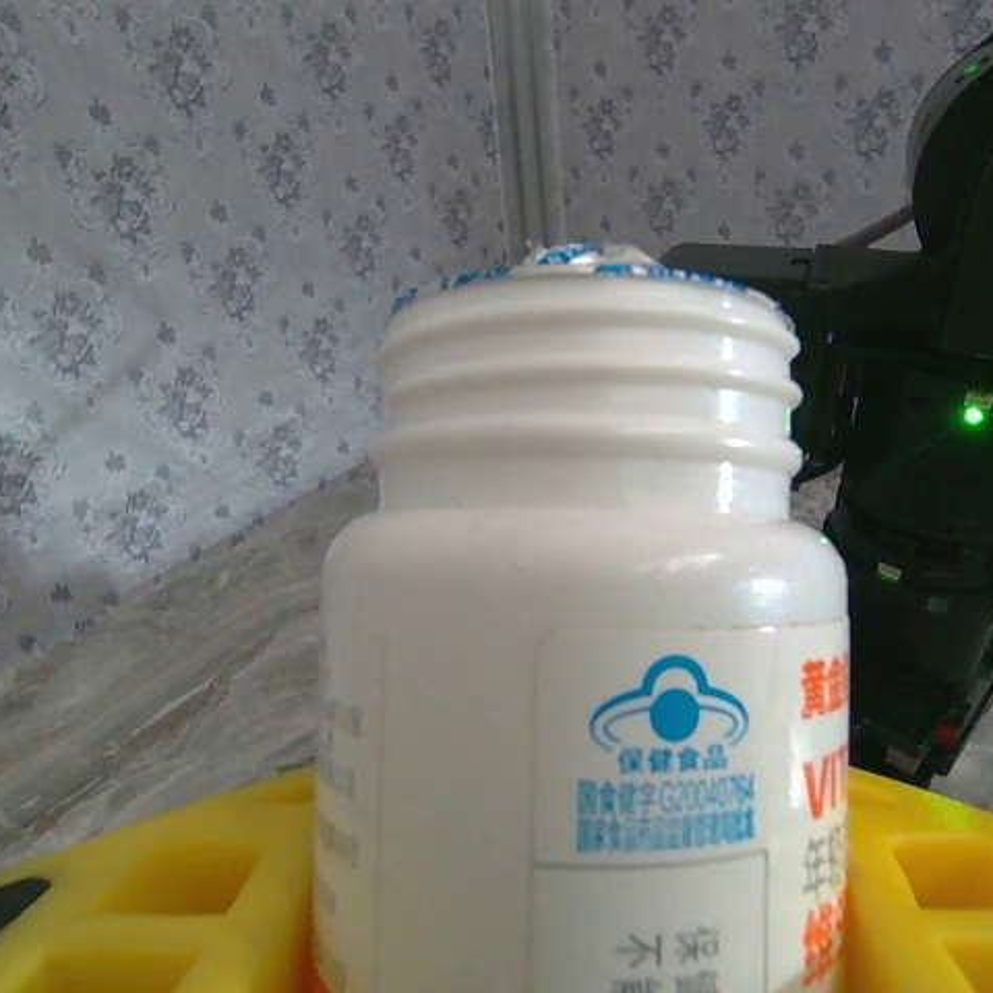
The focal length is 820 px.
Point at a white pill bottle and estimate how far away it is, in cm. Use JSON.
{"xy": [592, 476], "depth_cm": 5.5}
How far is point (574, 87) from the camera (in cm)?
70.6
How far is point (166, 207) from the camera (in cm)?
50.2
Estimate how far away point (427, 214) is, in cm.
68.1
